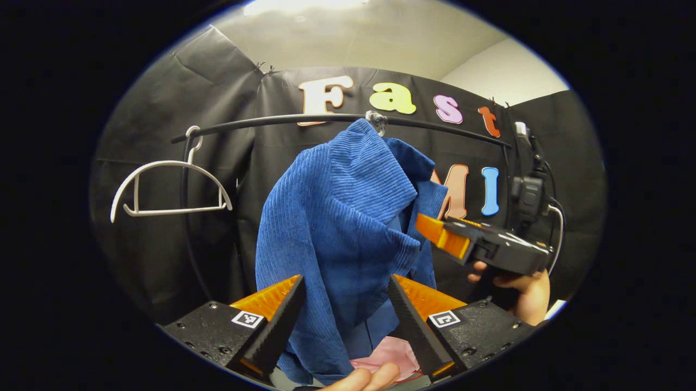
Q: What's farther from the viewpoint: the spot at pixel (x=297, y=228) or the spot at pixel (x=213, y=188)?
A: The spot at pixel (x=213, y=188)
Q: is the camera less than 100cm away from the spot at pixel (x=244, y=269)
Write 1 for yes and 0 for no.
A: 1
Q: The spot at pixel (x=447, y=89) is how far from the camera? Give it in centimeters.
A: ~71.7cm
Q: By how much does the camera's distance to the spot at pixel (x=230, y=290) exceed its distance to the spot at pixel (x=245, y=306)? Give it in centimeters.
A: ~41.7cm
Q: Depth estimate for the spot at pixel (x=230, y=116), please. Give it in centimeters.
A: ~47.9cm
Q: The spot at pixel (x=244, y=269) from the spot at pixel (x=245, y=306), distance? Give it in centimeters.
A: ~69.6cm
